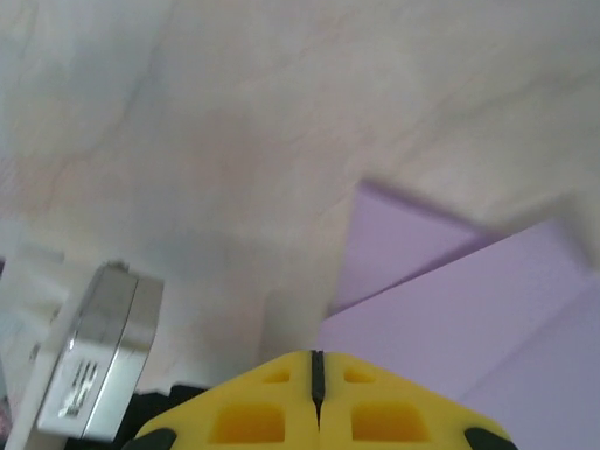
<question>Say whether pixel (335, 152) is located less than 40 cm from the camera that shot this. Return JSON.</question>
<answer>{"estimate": true}</answer>
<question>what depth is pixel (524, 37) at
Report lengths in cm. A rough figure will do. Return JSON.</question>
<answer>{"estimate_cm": 12}</answer>
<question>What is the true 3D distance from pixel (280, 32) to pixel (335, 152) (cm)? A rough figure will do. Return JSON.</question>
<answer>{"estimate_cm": 5}</answer>
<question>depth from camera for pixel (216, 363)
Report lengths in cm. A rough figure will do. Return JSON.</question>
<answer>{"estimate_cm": 25}</answer>
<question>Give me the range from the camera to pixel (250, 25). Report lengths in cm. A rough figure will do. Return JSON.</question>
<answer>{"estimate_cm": 19}</answer>
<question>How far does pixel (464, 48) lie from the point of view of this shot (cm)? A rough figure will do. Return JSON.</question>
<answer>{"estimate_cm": 13}</answer>
